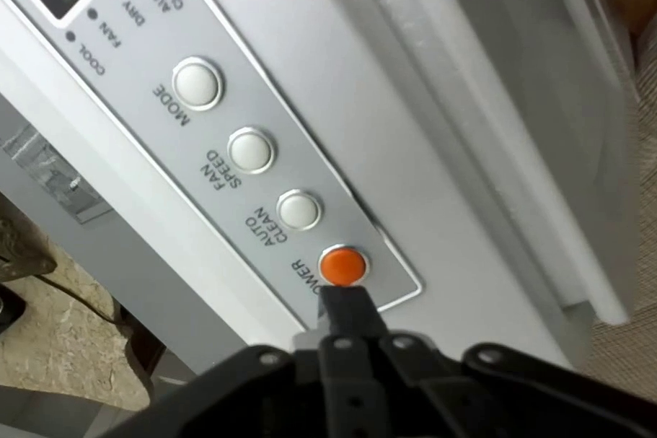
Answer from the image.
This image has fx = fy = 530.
Give me the depth of the control strip at column 294, row 156. No need to be exact.
6 in
1 in of clearance, enough for the Auto Clean button at column 298, row 209?
yes
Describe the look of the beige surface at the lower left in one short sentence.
It has a mottled, stone-like pattern in beige and tan.
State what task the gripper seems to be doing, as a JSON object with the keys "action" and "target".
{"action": "press", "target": "orange power button"}
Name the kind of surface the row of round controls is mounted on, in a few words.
A grey appliance control panel
